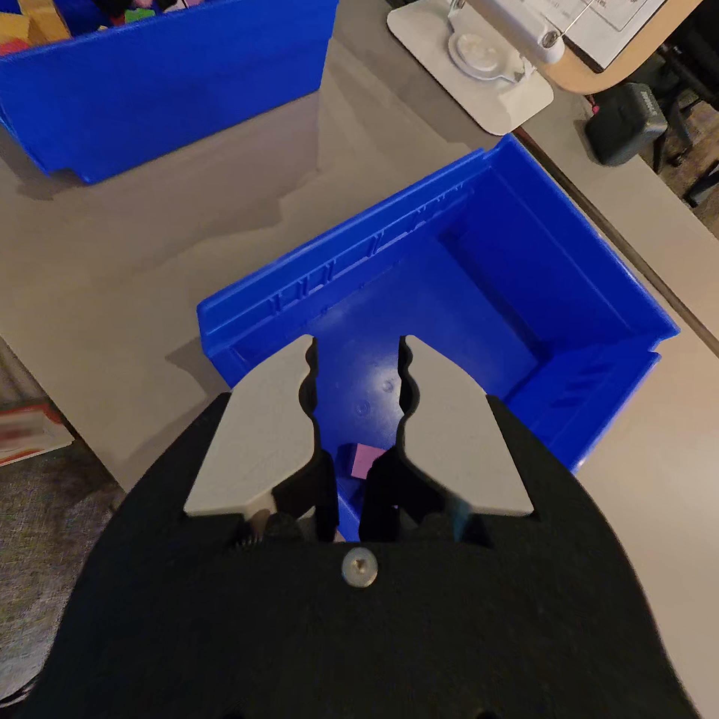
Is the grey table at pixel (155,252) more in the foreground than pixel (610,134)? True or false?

true

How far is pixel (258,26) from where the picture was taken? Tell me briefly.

From where the picture was taken, pixel (258,26) is about 24.3 cm away.

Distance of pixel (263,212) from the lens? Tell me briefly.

From the lens, pixel (263,212) is about 29.6 cm away.

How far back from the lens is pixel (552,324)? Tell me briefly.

The distance from the camera to pixel (552,324) is 31.1 cm.

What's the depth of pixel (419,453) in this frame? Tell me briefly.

Pixel (419,453) is at a depth of 7.5 cm.

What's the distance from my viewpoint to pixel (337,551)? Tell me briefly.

Measured from the camera, pixel (337,551) is 5.2 cm away.

